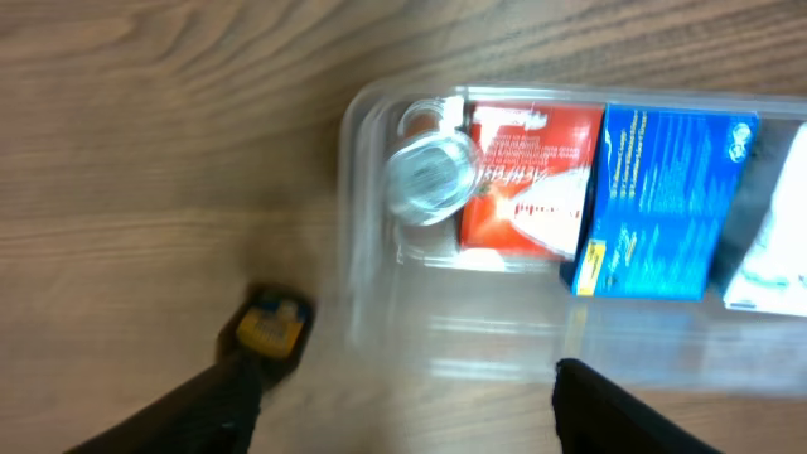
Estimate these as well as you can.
[request] The red packet: how wide? (Unit: millimetres) Number only.
[reply] 60
[request] How much length does the blue box @ (673, 150) have? (Unit: millimetres) Number only.
[reply] 110
